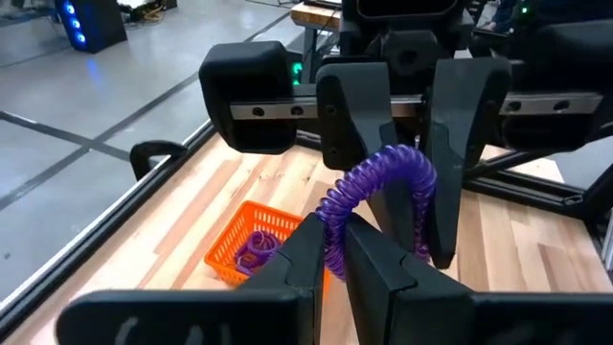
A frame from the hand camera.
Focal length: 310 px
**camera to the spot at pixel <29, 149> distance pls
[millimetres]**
1867

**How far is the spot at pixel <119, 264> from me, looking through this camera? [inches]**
16.6

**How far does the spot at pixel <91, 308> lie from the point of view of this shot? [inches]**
1.4

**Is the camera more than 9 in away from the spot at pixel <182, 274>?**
yes

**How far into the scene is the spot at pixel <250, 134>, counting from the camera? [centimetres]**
18.4

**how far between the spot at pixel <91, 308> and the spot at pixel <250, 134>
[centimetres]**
15.5

